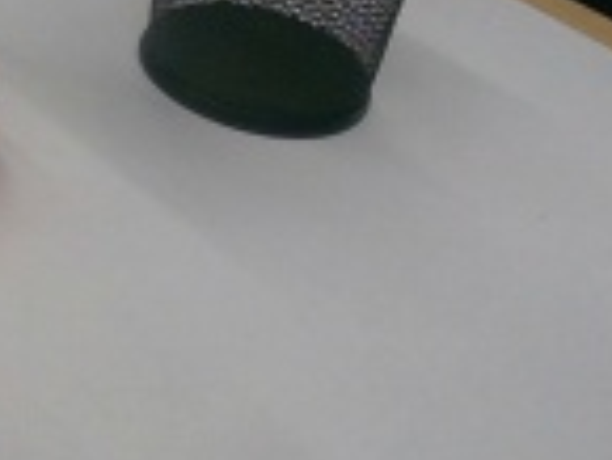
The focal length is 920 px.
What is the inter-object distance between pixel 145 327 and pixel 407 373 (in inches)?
2.55

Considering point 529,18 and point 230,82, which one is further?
point 529,18

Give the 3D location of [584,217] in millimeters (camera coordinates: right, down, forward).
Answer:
(89, -4, 312)

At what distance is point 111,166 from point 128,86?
47mm

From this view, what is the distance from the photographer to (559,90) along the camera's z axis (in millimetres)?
387

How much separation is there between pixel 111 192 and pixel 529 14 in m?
0.27

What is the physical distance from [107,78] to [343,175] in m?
0.08

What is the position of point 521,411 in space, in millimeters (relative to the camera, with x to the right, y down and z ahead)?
(51, 44, 228)

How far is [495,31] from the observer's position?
1.377 ft

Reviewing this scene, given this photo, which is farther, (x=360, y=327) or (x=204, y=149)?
(x=204, y=149)

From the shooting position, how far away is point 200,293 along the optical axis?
0.753ft

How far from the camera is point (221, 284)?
235 millimetres

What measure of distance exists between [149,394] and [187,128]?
0.11 m

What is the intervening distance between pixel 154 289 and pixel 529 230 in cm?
12.9

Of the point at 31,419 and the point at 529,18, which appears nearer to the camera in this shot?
the point at 31,419

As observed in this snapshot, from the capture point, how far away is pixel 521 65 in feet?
1.31

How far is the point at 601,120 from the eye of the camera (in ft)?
1.23

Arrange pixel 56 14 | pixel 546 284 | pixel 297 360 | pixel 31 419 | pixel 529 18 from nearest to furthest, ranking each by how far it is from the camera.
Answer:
pixel 31 419 < pixel 297 360 < pixel 546 284 < pixel 56 14 < pixel 529 18

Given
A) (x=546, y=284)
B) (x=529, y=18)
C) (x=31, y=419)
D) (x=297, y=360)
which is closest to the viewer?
(x=31, y=419)

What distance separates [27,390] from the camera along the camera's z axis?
7.48 inches

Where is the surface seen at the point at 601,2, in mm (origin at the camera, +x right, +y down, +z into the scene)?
(535, -418, 1780)

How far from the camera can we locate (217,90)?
29.2 cm

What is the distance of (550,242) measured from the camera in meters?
0.29
